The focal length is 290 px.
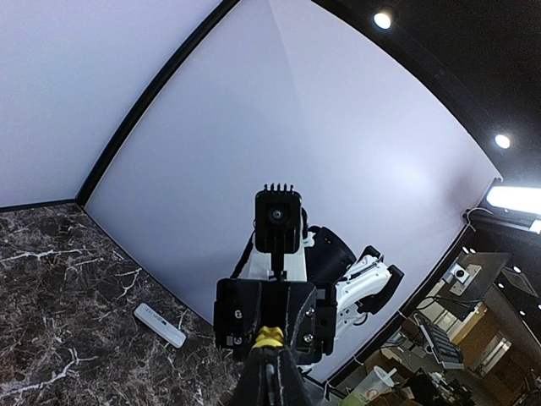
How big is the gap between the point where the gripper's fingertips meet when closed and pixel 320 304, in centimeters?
15.4

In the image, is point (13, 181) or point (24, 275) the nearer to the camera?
point (24, 275)

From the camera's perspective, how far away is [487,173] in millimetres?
727

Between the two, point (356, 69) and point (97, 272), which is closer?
point (97, 272)

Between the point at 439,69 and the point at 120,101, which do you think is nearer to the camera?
the point at 120,101

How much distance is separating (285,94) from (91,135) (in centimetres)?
55.6

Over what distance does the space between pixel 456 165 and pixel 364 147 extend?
0.994 feet

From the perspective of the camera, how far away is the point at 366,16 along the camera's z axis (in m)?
2.078

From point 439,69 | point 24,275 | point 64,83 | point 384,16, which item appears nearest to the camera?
point 24,275

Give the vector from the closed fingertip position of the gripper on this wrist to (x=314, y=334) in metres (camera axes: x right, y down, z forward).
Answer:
(0.040, 0.053, 0.127)

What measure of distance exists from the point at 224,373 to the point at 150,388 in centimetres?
22.6

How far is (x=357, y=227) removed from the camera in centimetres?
78.1

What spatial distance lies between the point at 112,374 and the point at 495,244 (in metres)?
1.005

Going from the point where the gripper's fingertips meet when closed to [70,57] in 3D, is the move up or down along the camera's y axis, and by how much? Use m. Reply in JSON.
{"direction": "up", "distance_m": 0.353}

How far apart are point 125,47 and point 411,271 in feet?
3.229

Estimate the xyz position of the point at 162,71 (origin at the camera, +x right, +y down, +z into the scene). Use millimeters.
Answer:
(-303, -399, 778)

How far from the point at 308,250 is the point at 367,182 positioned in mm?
525

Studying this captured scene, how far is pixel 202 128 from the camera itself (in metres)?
0.800

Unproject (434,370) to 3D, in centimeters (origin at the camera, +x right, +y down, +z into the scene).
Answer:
(241.4, 235.5, 313.9)

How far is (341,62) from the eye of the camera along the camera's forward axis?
0.748 metres

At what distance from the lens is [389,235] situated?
0.774 metres

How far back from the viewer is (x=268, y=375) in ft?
0.245

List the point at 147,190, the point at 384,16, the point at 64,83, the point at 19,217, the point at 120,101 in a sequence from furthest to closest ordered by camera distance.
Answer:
the point at 384,16 → the point at 147,190 → the point at 120,101 → the point at 19,217 → the point at 64,83

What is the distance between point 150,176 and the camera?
82.4 cm

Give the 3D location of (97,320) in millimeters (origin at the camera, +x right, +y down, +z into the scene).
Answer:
(-330, 233, 482)

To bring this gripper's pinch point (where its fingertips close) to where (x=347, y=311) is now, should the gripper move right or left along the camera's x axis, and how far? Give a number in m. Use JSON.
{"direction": "right", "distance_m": 0.165}

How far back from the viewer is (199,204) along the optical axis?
2.675 feet
